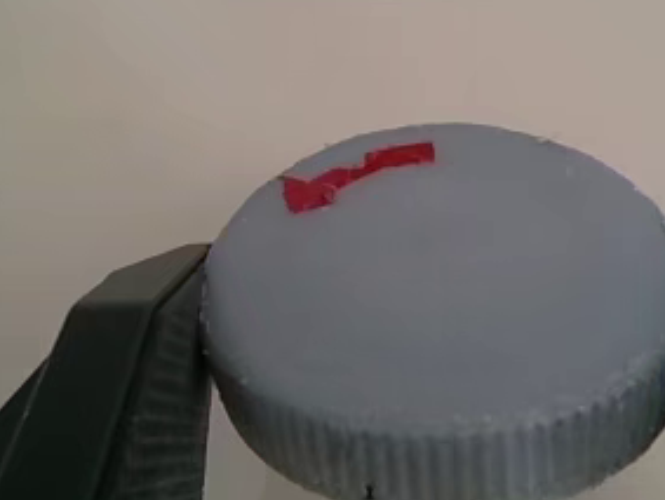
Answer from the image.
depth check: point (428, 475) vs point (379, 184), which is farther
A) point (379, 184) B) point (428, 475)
A
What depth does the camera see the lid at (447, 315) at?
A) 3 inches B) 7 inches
A
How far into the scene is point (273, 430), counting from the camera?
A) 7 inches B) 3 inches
B
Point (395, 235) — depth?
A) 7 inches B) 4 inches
B
